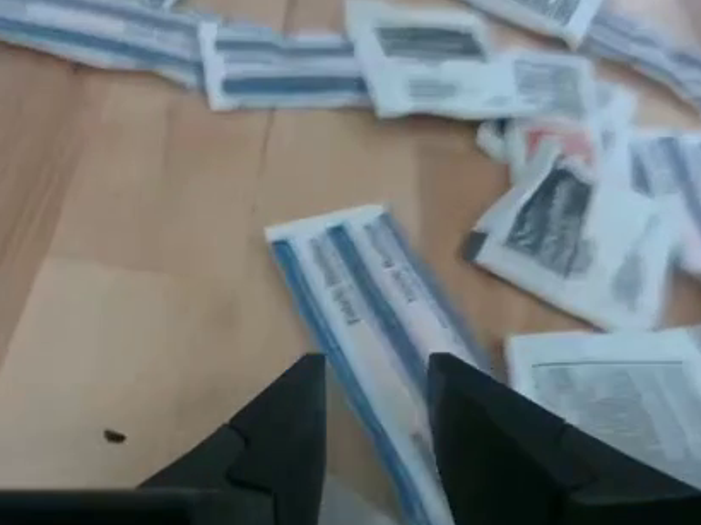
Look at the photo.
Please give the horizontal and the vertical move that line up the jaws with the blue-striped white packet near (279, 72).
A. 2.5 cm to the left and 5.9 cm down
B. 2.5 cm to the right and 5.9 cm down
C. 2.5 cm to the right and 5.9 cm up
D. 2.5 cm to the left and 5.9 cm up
D
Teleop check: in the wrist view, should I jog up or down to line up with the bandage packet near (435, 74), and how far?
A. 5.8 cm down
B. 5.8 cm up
B
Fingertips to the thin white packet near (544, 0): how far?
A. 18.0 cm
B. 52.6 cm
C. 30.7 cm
A
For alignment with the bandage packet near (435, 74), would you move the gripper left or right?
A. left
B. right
B
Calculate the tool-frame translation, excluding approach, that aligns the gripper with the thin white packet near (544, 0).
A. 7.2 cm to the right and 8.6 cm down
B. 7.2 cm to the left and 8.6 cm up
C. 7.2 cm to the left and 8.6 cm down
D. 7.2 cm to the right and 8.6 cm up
D
